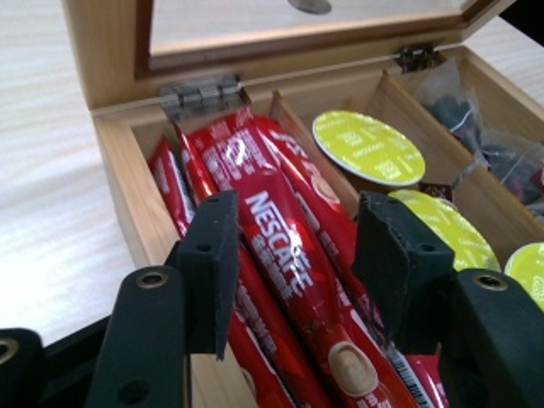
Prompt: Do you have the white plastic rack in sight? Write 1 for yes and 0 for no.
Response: 0

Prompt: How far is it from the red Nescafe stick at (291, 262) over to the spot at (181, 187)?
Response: 5.5 centimeters

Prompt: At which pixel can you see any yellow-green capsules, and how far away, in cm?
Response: (368, 147), 16.0 centimeters

